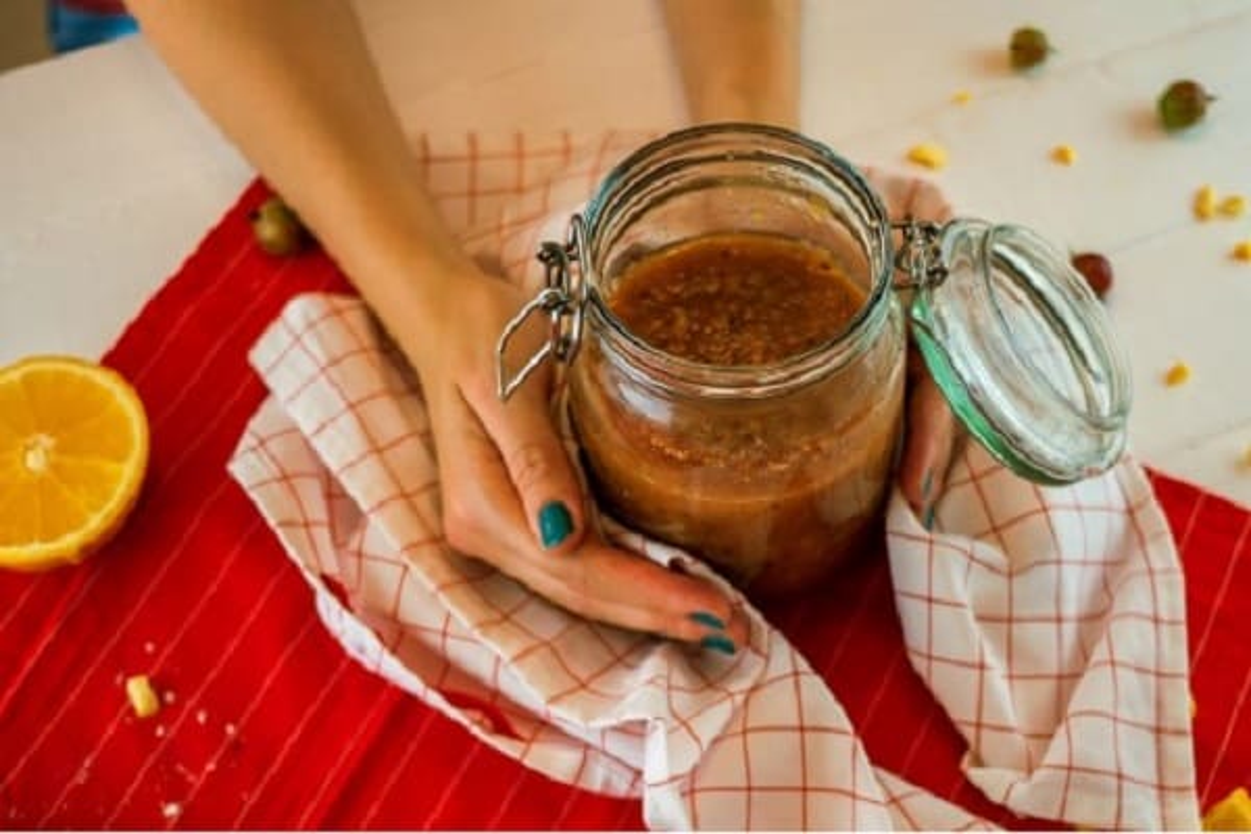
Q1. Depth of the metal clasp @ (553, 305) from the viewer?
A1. 76.5 centimetres

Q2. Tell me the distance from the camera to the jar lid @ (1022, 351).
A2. 77.8 centimetres

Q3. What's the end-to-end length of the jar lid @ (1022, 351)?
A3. 9.3 centimetres

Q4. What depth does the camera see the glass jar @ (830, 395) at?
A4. 76.9 centimetres

